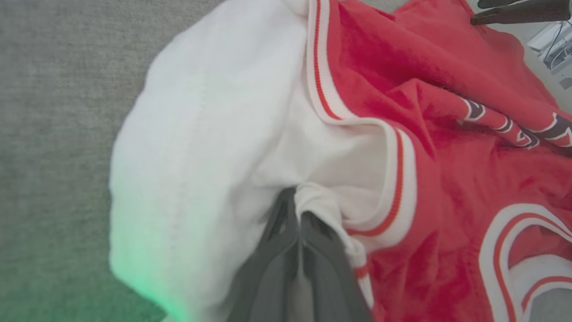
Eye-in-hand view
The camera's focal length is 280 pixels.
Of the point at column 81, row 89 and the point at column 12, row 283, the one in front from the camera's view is the point at column 12, row 283.
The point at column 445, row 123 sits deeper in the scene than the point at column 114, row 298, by 7.1 centimeters.
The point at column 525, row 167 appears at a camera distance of 17.4 centimeters.
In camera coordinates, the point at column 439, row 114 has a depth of 13.9 centimeters.
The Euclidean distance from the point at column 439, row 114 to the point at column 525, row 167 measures 9.1 centimeters.
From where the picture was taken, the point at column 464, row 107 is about 14.3 centimeters away.
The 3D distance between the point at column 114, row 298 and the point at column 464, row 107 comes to 16.7 centimeters.
